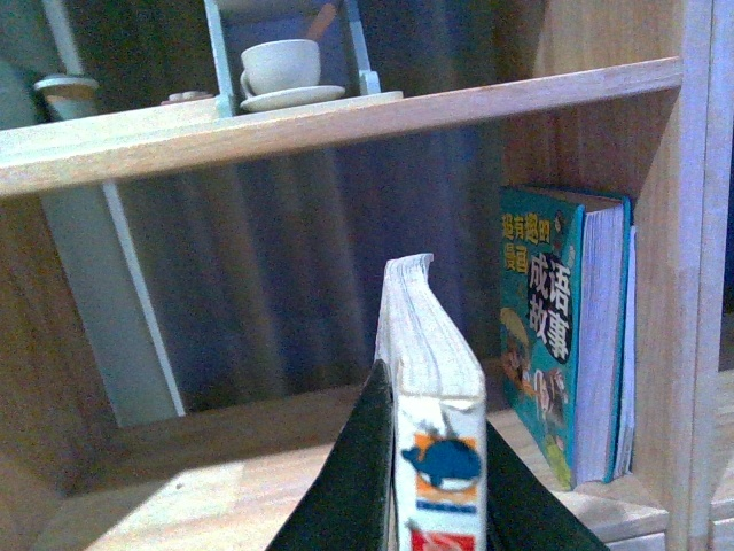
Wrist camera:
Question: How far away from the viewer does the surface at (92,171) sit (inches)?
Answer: ~10.0 in.

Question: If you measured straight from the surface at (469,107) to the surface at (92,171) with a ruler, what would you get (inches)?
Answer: ~8.5 in.

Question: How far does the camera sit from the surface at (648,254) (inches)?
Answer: ~12.8 in.

